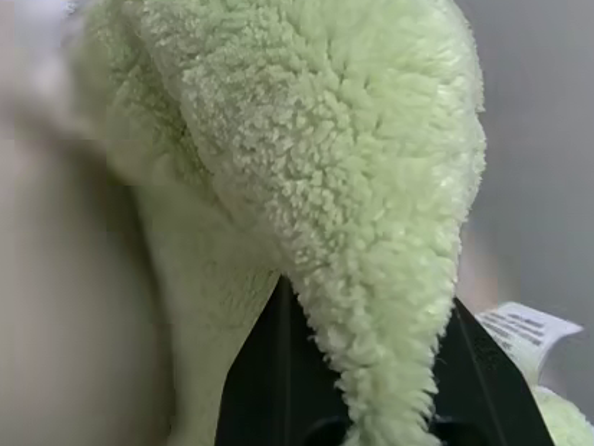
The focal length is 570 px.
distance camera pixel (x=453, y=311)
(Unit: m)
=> 0.069
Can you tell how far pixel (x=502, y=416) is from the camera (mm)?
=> 61
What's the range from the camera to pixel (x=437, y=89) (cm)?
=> 7.1
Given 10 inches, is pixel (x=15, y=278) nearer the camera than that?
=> Yes.
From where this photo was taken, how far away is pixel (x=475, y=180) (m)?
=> 0.074
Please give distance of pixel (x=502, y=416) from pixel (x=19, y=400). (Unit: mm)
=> 156
